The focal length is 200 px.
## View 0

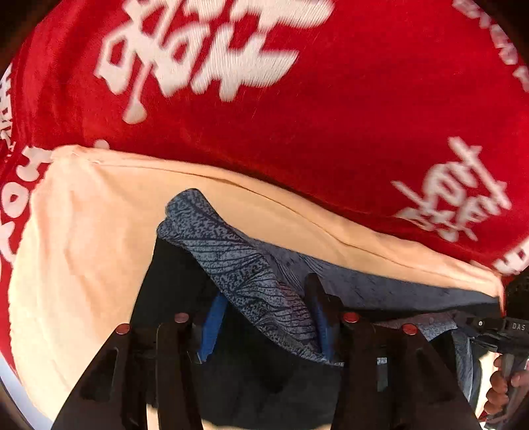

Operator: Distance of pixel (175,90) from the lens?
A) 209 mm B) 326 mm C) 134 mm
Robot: C) 134 mm
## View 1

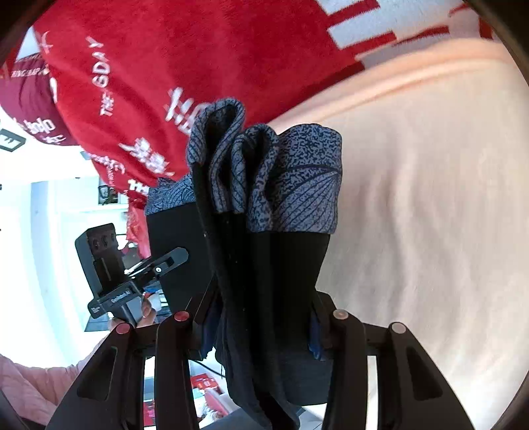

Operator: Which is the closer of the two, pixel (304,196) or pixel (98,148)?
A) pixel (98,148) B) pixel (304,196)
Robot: B) pixel (304,196)
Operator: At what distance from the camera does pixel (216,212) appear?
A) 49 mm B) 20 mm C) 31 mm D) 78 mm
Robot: D) 78 mm
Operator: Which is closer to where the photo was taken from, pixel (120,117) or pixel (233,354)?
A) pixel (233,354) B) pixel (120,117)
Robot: A) pixel (233,354)
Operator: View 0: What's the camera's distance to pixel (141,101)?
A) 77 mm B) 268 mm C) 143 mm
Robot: C) 143 mm
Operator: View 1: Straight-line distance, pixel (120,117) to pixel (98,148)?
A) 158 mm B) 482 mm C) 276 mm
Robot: C) 276 mm
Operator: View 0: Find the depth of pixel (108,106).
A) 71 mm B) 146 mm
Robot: B) 146 mm
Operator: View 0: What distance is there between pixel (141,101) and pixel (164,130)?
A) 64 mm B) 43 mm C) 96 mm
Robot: B) 43 mm
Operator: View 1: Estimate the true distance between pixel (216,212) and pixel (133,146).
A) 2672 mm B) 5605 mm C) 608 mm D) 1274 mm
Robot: C) 608 mm
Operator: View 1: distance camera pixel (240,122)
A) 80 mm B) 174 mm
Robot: A) 80 mm
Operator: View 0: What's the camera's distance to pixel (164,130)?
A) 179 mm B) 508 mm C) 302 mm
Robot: A) 179 mm
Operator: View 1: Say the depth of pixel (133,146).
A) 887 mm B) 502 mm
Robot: B) 502 mm
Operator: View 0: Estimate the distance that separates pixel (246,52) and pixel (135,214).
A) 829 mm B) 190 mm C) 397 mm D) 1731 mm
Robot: B) 190 mm
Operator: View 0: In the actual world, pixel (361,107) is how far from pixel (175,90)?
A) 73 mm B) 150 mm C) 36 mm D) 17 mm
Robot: B) 150 mm
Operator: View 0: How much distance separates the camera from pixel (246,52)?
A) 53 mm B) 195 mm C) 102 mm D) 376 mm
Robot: C) 102 mm
